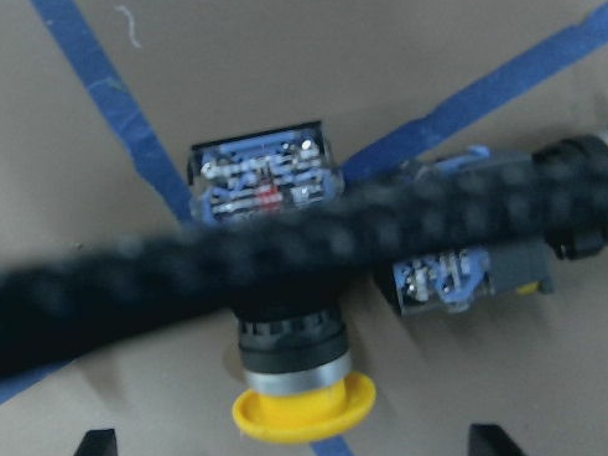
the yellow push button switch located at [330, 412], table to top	3.3 cm.
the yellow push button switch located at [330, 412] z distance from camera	14.9 cm.
